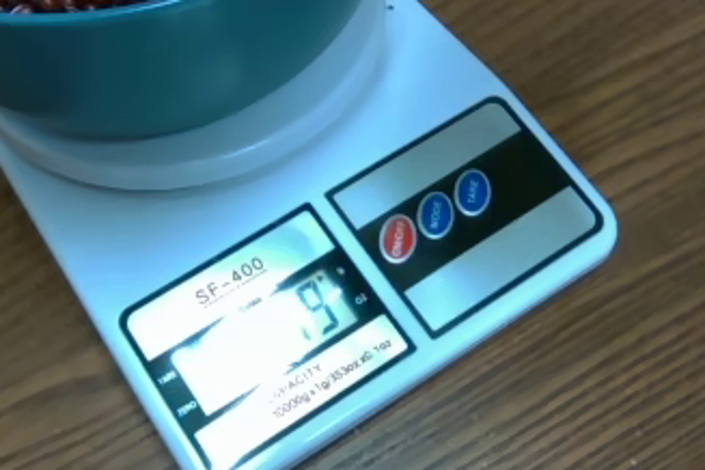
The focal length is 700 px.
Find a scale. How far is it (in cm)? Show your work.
Location: (307, 244)
Edge pixels: (86, 309), (487, 67)
Apparent size = √((487 - 86)² + (309 - 67)²) = 468 px
Actual size ≈ 15.1 cm
Depth = focal length × actual size / apparent size = 700 × 15.1 / 468 = 22.6 cm
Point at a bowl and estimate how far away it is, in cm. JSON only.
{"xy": [145, 70], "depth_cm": 15.9}
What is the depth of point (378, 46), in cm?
22.4
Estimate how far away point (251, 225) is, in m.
0.21
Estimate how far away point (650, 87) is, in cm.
25.2
